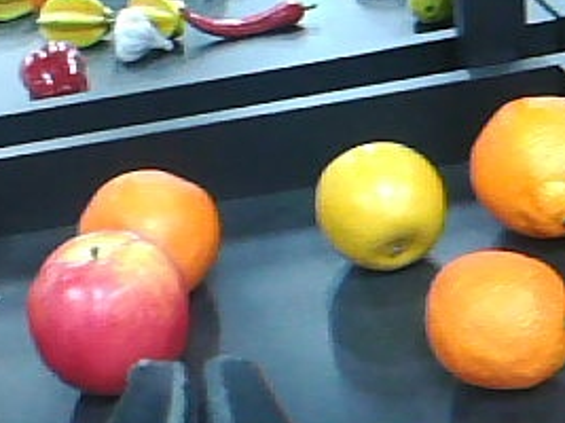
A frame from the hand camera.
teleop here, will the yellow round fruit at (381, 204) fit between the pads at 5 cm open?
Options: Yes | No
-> No
